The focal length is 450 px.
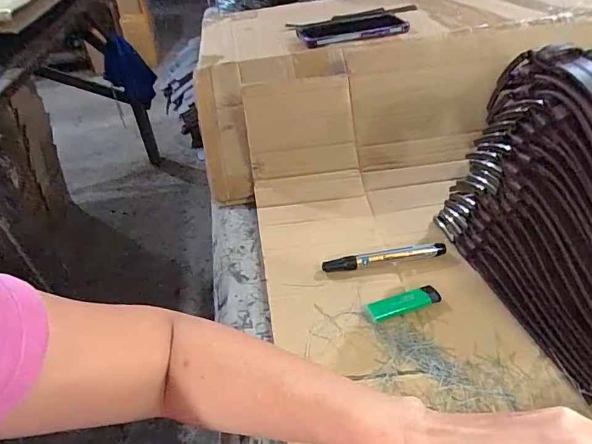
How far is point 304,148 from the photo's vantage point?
2.085 ft

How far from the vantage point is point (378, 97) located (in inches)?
25.34

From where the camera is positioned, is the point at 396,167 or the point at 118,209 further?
the point at 118,209

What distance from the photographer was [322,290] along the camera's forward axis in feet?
1.620

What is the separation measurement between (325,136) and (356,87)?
0.270 feet

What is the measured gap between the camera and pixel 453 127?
64.4 cm

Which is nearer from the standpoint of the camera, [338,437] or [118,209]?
[338,437]

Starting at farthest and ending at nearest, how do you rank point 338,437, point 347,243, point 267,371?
point 347,243
point 267,371
point 338,437

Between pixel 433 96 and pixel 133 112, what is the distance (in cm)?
226.3

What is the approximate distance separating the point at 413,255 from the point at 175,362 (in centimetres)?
30.5

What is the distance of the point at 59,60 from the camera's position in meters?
2.320

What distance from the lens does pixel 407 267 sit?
0.518 metres

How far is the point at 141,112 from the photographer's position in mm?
2474

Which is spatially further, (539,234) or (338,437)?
(539,234)

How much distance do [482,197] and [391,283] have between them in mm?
135

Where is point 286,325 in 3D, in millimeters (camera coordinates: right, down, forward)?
(-10, 106, 458)

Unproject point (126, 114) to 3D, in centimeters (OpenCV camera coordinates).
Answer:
(-101.6, -64.7, 268.8)

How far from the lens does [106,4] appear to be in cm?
237.0

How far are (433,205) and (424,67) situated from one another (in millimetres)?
208

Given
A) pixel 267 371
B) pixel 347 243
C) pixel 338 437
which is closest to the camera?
pixel 338 437

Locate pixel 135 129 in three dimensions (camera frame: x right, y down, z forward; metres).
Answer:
(-0.959, -0.552, 2.676)

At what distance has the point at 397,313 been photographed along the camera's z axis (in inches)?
18.22

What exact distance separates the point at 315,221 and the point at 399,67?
0.860 ft
